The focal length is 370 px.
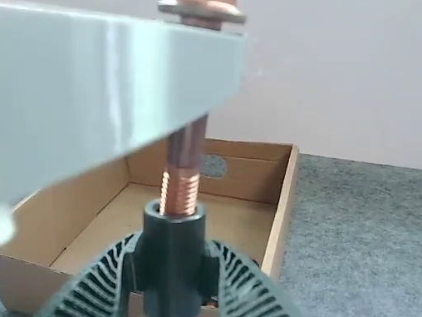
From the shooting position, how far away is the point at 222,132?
47.9 centimetres

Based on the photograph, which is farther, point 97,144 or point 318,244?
point 318,244

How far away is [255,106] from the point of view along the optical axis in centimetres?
44.5

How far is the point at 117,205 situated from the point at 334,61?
0.868 ft

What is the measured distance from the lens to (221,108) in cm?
46.2

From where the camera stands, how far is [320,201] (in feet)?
1.207

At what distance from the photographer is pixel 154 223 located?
0.347 feet

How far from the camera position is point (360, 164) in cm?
42.7

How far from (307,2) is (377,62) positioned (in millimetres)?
92

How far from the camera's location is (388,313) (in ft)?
0.821

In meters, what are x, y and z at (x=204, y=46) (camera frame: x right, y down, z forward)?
(-0.001, -0.025, 0.084)

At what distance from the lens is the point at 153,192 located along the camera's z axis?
1.288ft

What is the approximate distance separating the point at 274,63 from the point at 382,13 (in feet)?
0.369

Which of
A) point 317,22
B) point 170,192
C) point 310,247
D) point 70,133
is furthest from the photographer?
point 317,22

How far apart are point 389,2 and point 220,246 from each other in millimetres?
330

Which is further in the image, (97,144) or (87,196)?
(87,196)

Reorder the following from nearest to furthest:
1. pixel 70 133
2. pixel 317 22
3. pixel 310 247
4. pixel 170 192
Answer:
pixel 70 133 < pixel 170 192 < pixel 310 247 < pixel 317 22

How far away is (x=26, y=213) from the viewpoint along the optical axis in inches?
10.60

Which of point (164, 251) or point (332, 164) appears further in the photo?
point (332, 164)

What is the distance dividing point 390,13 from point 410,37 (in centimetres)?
2.9

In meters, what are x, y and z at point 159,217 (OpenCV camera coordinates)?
(-0.015, 0.017, 0.105)

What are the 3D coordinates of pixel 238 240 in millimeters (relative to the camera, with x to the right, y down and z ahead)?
(23, 71, 321)

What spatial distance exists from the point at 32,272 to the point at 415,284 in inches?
10.51
